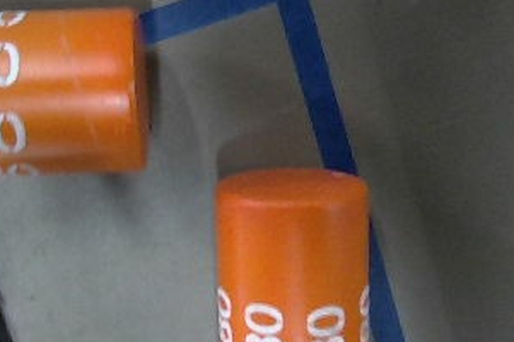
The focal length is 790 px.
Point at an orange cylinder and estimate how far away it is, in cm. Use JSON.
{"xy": [292, 226], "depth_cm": 21.7}
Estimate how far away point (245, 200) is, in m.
0.221
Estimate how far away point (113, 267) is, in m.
0.262
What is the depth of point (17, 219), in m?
0.257
